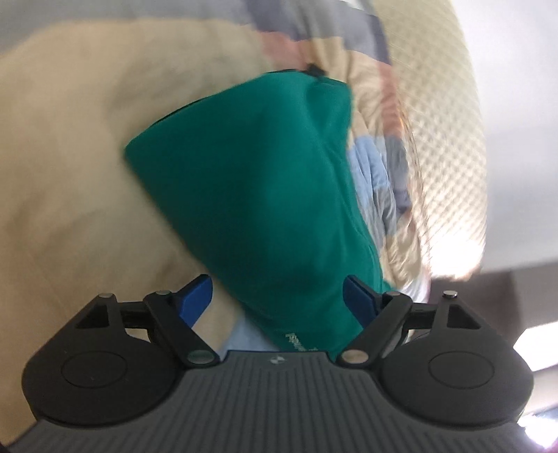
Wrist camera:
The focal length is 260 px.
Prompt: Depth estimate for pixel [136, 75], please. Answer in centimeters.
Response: 13.8 centimeters

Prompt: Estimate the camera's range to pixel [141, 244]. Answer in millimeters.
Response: 142 millimeters

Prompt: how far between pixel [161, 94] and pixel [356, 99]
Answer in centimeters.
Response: 59.8 centimeters

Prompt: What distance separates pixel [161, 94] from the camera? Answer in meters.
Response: 0.160 meters

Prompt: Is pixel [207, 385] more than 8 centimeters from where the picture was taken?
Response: no

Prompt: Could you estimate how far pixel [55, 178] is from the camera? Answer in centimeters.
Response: 9.6 centimeters

